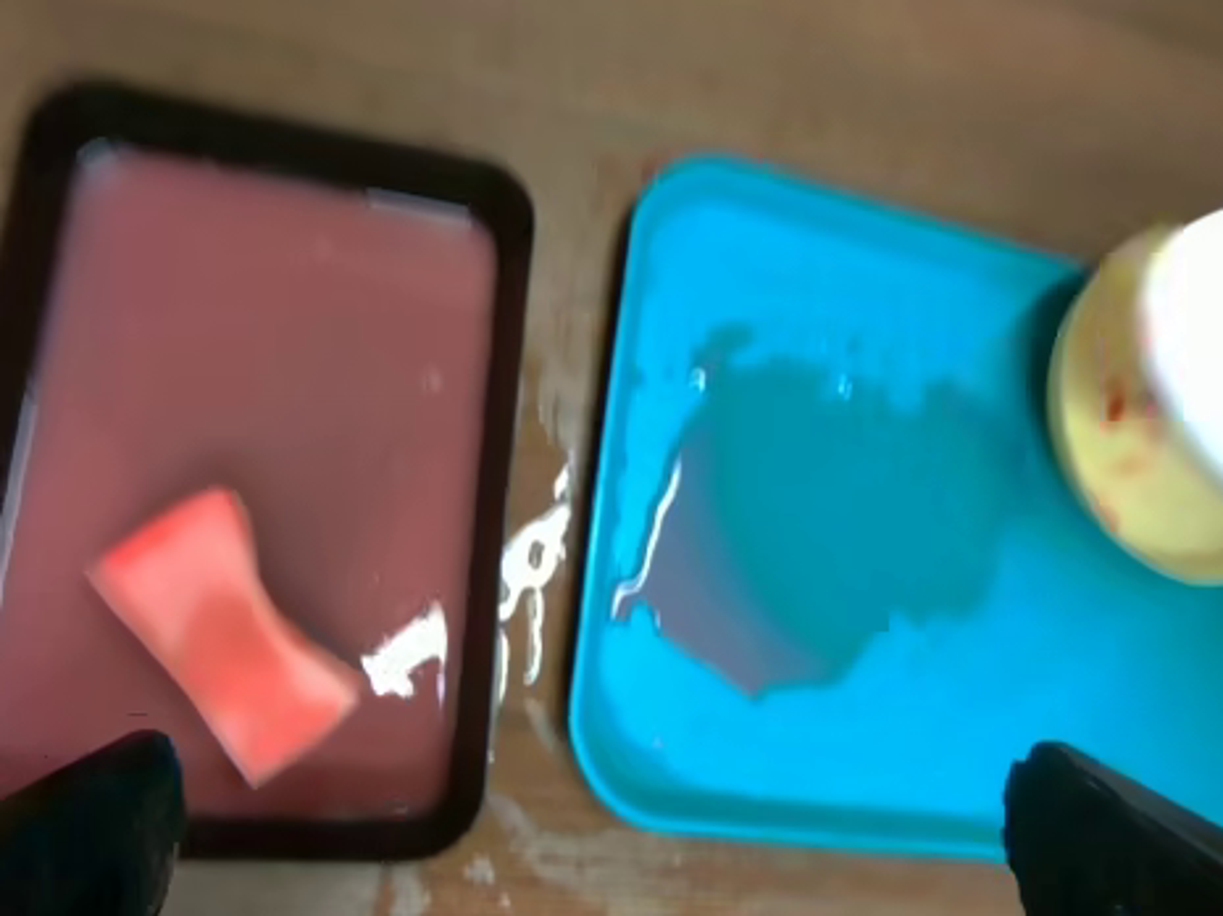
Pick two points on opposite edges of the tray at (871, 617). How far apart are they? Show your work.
Physical size ≈ 30.9 cm
Edge pixels: (934, 853), (999, 240)
Size in pixels = sqrt((999 - 934)^2 + (853 - 240)^2) = 616 px
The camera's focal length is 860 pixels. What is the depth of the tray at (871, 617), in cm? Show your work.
Distance = focal length * physical size / size in pixels = 860 * 30.9 / 616 = 43.1 cm
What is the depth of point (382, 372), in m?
0.36
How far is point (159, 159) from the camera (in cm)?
34.3
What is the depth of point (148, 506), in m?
0.32
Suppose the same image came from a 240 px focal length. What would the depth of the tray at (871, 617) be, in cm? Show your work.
Distance = focal length * physical size / size in pixels = 240 * 30.9 / 616 = 12.0 cm
